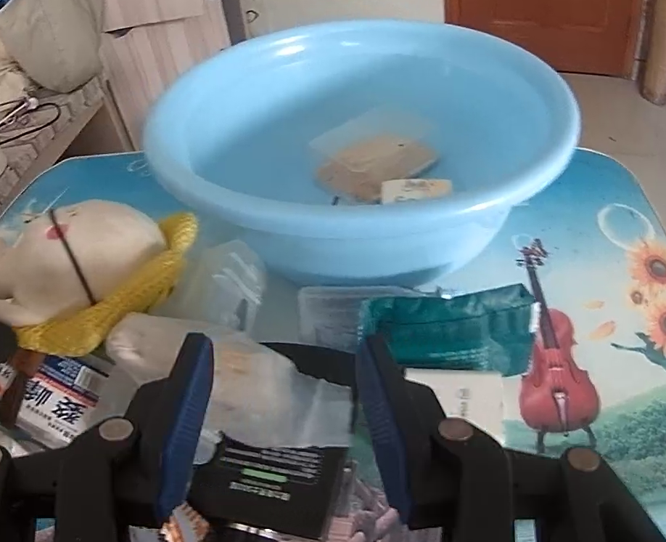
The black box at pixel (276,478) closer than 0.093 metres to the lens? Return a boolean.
false
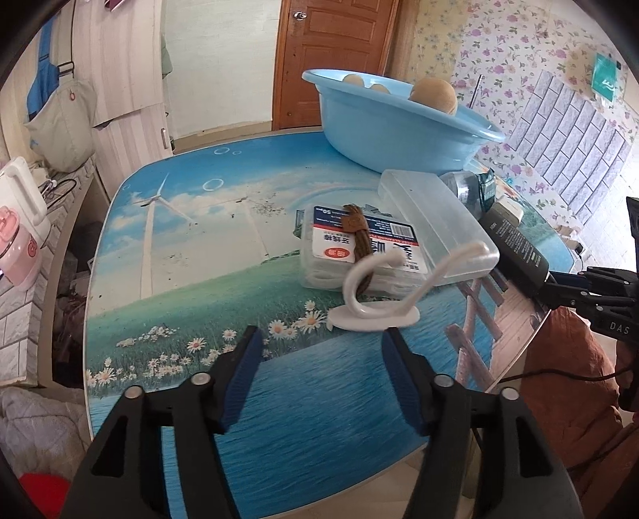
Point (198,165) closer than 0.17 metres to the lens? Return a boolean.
false
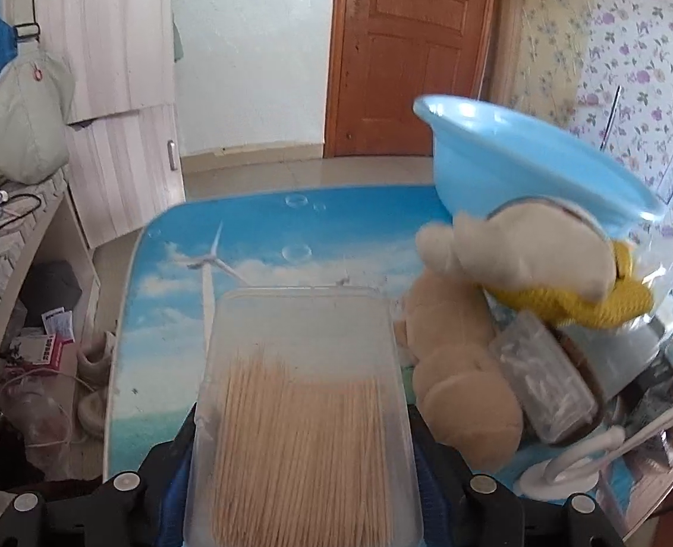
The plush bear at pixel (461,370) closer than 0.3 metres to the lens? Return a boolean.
true
